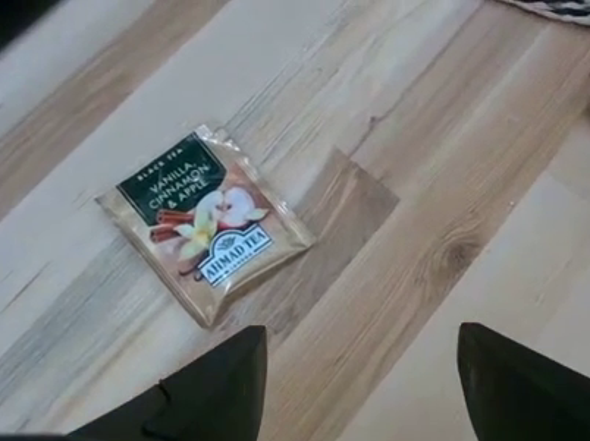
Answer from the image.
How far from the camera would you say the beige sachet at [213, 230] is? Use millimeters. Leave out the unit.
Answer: 211
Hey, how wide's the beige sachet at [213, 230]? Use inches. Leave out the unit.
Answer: 2.4
